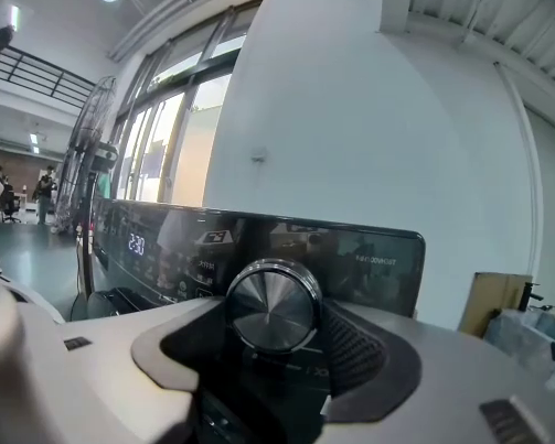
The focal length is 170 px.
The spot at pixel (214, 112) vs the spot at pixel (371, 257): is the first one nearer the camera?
no
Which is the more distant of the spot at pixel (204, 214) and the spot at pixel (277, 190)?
spot at pixel (277, 190)
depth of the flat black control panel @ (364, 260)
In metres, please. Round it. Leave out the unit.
0.10
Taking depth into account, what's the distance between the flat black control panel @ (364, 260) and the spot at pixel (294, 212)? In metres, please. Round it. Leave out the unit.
0.84
